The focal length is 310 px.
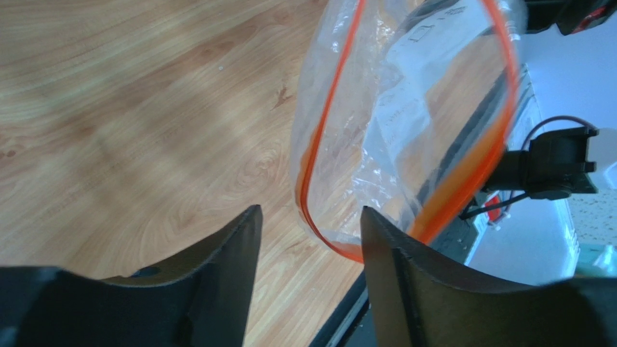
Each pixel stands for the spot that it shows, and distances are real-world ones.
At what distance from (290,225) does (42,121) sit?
0.192 m

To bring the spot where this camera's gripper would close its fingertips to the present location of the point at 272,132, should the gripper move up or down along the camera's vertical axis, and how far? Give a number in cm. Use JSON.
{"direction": "up", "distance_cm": 5.8}

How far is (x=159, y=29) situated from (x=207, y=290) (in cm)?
21.6

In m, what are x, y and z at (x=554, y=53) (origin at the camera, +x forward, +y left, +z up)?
(0.611, -0.477, 0.242)

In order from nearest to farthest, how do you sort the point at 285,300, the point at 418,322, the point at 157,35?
the point at 418,322 < the point at 157,35 < the point at 285,300

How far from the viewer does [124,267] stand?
0.208m

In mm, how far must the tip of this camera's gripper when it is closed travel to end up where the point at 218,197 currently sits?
124

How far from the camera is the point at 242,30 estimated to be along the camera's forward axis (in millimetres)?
264

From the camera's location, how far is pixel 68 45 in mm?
191

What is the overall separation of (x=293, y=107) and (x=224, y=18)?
9.3 cm

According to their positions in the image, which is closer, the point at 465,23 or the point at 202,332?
the point at 202,332

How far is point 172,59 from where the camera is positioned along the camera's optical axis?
229 mm

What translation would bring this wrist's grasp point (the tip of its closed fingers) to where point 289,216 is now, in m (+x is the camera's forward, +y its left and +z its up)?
(0.141, 0.020, -0.018)

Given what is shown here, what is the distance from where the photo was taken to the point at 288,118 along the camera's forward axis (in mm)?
291

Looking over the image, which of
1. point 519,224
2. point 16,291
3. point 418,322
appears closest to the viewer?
point 16,291

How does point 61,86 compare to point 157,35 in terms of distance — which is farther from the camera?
point 157,35

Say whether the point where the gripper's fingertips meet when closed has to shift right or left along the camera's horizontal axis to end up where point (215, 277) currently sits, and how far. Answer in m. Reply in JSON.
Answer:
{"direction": "left", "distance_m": 0.025}

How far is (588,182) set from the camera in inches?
15.03

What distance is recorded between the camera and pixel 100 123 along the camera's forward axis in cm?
20.1

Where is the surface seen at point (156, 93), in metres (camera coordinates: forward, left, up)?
(0.222, 0.111, 0.059)

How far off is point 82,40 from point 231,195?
0.466ft

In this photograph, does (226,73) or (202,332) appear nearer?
(202,332)

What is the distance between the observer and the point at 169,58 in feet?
0.748

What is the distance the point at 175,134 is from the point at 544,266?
0.821m

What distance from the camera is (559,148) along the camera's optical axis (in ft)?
1.325

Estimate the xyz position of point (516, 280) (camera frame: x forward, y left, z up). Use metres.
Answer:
(0.606, -0.399, -0.204)

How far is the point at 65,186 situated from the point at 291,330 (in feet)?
0.706
